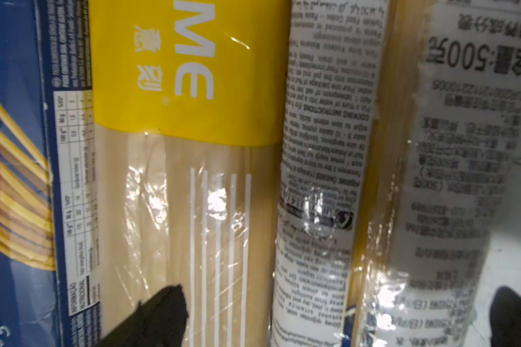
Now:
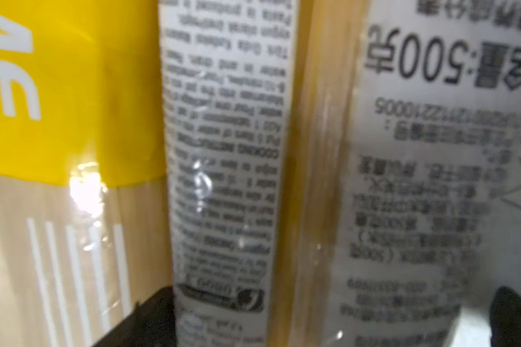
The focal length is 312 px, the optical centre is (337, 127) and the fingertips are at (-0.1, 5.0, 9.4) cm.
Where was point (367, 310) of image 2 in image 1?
[425, 227]
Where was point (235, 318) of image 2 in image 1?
[333, 233]
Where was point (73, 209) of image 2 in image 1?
[222, 162]
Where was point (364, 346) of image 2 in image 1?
[422, 256]
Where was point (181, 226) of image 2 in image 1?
[300, 168]
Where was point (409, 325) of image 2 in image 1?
[453, 241]
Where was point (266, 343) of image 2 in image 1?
[352, 255]
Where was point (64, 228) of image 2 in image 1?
[214, 175]
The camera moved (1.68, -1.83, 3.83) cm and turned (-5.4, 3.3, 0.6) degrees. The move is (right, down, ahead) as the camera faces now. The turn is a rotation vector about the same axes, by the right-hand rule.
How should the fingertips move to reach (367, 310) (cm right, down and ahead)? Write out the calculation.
Same point in image 1: (425, 227)
Lens distortion: small
With the camera's turn undone = (425, 227) rotated by (5.4, -3.3, -0.6) degrees = (405, 193)
Parallax in y = 193 - 310 = -117 px
Pixels from centre = 193 - 127 = 66 px
Depth = (focal length * move down - pixels from centre * move ahead) / parallax = (312 * (-1.83) - 66 * 3.83) / (-117) = (-570.96 - 252.78) / (-117) = -823.74 / (-117) = 7.0 cm
Right of the camera ~ 0.7 cm
Down from the camera ~ 3.9 cm
Offset = (right, down, depth) - fingertips = (0.7, 3.9, 7.0) - (-0.1, 5.0, 9.4) = (0.8, -1.1, -2.4) cm
Is that point where the fingertips would close? no
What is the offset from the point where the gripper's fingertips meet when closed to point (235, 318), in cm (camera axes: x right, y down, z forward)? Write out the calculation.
Same point in image 1: (333, 233)
Lens distortion: small
With the camera's turn undone = (333, 233) rotated by (5.4, -3.3, -0.6) degrees = (316, 201)
Parallax in y = 201 - 318 = -117 px
Pixels from centre = 201 - 127 = 74 px
Depth = (focal length * move down - pixels from centre * move ahead) / parallax = (312 * (-1.83) - 74 * 3.83) / (-117) = (-570.96 - 283.42) / (-117) = -854.38 / (-117) = 7.3 cm
Right of the camera ~ -2.4 cm
Down from the camera ~ 4.2 cm
Offset = (right, down, depth) - fingertips = (-2.4, 4.2, 7.3) - (-0.1, 5.0, 9.4) = (-2.3, -0.8, -2.1) cm
Is that point where the fingertips would close? maybe
